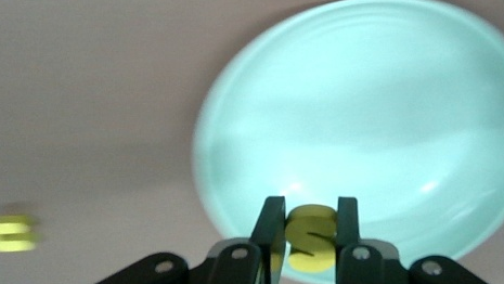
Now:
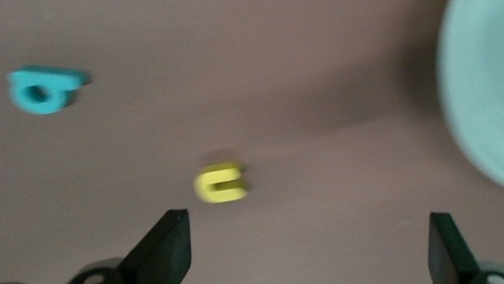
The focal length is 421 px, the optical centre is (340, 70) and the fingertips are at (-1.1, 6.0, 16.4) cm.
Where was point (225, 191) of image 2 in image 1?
[10, 242]
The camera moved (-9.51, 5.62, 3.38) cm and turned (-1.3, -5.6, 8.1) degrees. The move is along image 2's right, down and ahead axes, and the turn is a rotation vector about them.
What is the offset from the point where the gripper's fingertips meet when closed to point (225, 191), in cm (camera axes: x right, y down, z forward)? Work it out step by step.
Match in image 1: (10, 242)
Lens distortion: small
Corrected for the turn = (10, 242) rotated by (1.3, 5.6, -8.1) degrees = (99, 259)
Disparity in x = 99 - 225 = -126 px
Pixels from centre = 99 - 340 = -241 px
Depth = (focal length · move right - pixels from centre · move ahead) / disparity = (421 · (-9.51) - (-241) · 3.38) / (-126) = (-4003.71 - (-814.58)) / (-126) = -3189.13 / (-126) = 25.3 cm
Right of the camera = (x - centre x) · depth / focal length = (225 - 340) · 25.3 / 421 = -6.9 cm
Down from the camera = (y - centre y) · depth / focal length = (191 - 70) · 25.3 / 421 = 7.3 cm
Offset = (right, down, depth) - fingertips = (-6.9, 7.3, 25.3) - (-1.1, 6.0, 16.4) = (-5.8, 1.3, 8.9) cm
Would closing now pinch that exact spot? no
